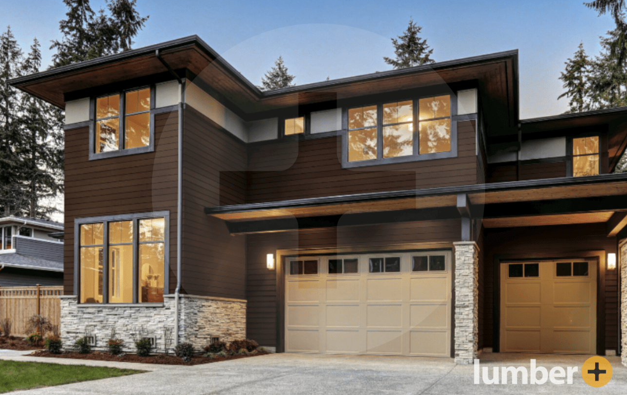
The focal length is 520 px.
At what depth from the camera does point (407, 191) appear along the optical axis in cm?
895

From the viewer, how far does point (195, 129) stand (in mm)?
10207

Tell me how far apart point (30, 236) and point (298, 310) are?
16165 mm

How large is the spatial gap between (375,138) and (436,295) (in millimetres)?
3454

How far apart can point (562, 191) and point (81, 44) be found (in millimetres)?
24293

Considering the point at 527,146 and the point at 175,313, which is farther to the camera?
the point at 527,146

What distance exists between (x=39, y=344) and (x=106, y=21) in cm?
1936

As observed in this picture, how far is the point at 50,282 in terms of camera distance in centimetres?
2200

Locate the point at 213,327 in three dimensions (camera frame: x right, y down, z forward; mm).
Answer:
(-1951, 2541, 10171)

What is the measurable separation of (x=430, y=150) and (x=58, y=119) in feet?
79.2

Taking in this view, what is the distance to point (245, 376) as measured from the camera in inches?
290

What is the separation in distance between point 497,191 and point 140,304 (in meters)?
6.81

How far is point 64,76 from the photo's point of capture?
10279 millimetres

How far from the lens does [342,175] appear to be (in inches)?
434

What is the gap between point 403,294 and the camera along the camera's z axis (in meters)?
10.5

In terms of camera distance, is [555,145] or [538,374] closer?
[538,374]

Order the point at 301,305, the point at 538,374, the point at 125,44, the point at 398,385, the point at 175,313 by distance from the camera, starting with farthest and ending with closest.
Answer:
the point at 125,44, the point at 301,305, the point at 175,313, the point at 538,374, the point at 398,385

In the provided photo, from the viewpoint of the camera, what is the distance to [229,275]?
11002mm

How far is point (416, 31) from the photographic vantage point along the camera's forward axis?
88.4ft

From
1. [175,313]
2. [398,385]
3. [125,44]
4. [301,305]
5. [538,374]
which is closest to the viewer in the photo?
[398,385]

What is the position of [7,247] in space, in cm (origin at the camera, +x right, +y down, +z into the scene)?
(-1276, 210, 2163)

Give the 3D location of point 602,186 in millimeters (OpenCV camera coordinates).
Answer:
(4689, -175, 8315)
